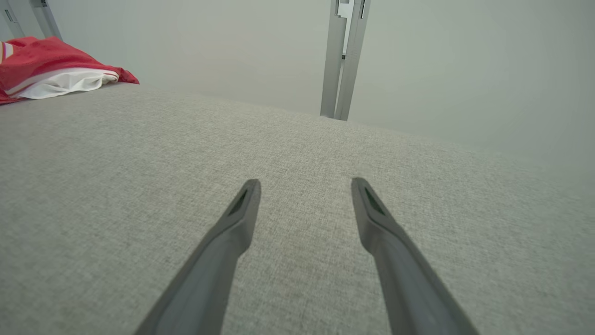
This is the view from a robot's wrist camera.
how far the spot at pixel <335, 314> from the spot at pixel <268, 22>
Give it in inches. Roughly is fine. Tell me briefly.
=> ~24 inches
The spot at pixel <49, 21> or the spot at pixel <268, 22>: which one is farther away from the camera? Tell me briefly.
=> The spot at pixel <49, 21> is the farther one.
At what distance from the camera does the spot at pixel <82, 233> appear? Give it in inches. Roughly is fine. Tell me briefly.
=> Looks like 5 inches.
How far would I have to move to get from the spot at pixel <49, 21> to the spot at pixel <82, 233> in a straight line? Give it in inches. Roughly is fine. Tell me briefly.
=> The distance is about 44 inches.
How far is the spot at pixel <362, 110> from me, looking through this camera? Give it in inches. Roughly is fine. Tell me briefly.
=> The camera is 22 inches from the spot at pixel <362, 110>.
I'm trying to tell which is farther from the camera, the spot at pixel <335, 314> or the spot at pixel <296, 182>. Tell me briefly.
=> My answer is the spot at pixel <296, 182>.
